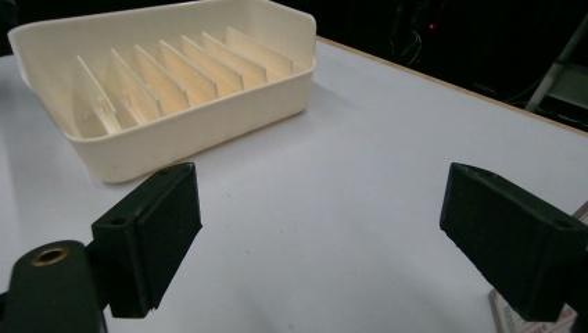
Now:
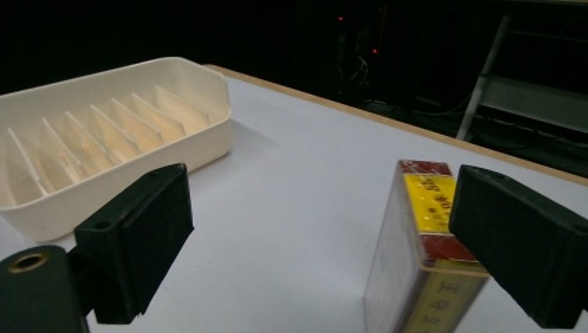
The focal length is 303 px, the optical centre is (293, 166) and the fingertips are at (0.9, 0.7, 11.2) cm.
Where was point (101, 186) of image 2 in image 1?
[174, 129]
